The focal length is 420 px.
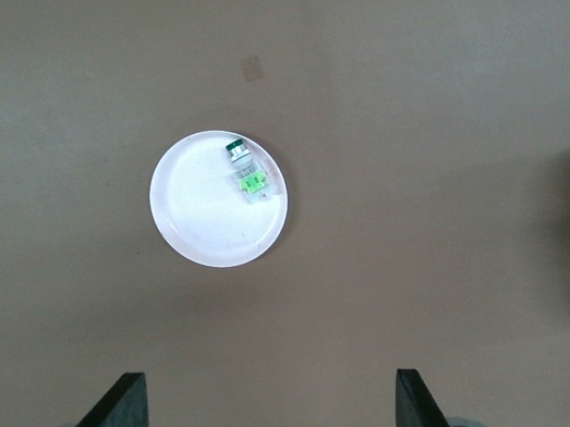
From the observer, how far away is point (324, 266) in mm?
593

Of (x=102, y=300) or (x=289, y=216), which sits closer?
(x=289, y=216)

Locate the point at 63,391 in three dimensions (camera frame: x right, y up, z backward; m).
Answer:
(-0.344, -0.278, -0.661)

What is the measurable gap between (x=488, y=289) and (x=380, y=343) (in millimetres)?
172

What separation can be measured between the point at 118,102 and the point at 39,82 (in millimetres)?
108

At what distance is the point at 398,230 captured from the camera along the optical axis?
1.888 ft

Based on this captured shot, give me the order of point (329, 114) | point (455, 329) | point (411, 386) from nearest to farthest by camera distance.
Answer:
1. point (411, 386)
2. point (329, 114)
3. point (455, 329)

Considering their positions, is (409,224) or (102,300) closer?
(409,224)

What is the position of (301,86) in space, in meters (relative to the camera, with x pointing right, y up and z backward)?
(0.022, 0.164, -0.549)

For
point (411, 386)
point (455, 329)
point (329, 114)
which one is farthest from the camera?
point (455, 329)

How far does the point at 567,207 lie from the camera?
1.815 ft

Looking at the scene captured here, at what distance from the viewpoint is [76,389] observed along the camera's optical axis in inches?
25.94

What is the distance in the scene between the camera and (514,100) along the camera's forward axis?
533mm

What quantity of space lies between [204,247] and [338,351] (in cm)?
24.7

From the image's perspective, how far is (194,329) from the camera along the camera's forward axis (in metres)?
0.626

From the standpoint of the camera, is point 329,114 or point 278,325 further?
point 278,325

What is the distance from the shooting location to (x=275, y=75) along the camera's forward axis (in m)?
0.549

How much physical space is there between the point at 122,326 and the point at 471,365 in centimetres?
52.0

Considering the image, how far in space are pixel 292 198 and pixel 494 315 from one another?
0.334 m

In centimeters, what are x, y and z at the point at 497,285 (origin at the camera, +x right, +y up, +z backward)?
(30.0, -10.2, -58.1)

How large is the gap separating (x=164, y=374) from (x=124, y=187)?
28.7cm

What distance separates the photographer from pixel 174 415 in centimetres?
65.6

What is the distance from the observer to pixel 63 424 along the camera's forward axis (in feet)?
2.206
